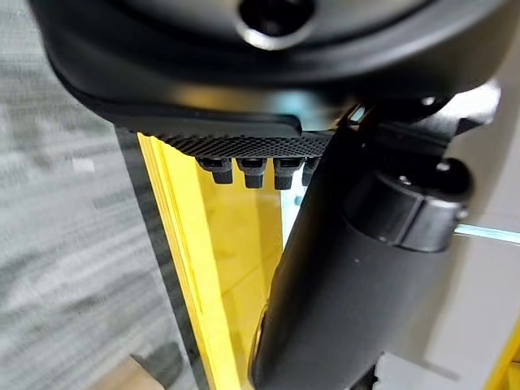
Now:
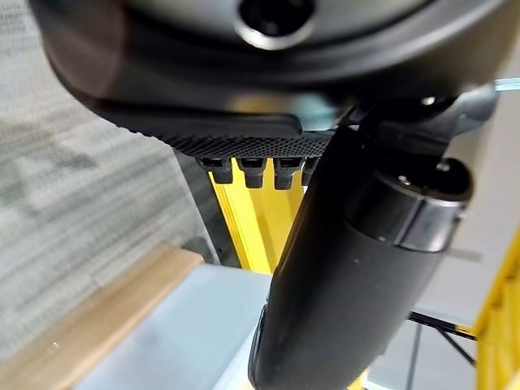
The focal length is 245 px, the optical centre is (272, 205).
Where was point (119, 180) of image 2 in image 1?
[94, 302]
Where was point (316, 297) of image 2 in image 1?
on the gripper
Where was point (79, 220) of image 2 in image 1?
[46, 348]
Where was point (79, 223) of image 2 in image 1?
[46, 351]
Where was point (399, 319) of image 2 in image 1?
on the gripper
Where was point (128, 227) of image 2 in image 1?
[96, 345]
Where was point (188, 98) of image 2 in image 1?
on the gripper
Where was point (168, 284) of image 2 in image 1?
out of view
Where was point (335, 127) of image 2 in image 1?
on the gripper
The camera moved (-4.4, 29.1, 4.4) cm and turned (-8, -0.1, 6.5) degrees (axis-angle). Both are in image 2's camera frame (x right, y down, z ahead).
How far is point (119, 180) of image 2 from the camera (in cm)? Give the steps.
Same point in image 1: (94, 302)
Lens distortion: small
Without the rotation = (94, 302) rotated by (8, 0.1, -6.5) degrees = (113, 282)
Parallax in y = 282 - 180 = 102 px
Pixels from centre = 282 - 205 = 77 px
Depth = (focal length * move down - pixels from centre * move ahead) / parallax = (245 * 29.1 - 77 * 4.4) / 102 = (7129.5 - 338.8) / 102 = 6790.7 / 102 = 66.6 cm
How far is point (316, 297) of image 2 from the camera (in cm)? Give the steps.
Same point in image 1: it moves with the camera, so can't triangulate
Estimated depth ~ 6.2 cm
